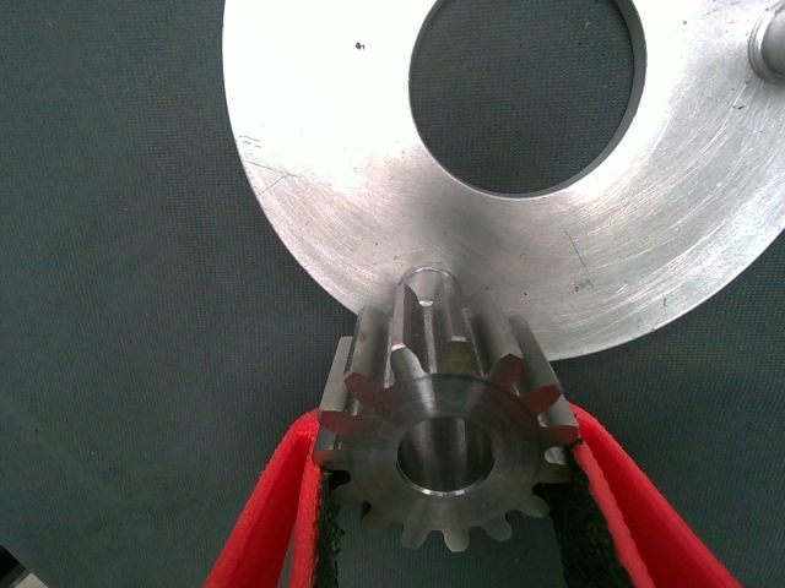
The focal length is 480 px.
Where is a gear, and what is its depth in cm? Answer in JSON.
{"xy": [445, 415], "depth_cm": 7.2}
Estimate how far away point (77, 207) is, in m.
0.13
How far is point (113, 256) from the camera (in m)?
0.13
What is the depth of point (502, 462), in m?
0.07
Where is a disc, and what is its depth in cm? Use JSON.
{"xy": [606, 256], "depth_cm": 11.2}
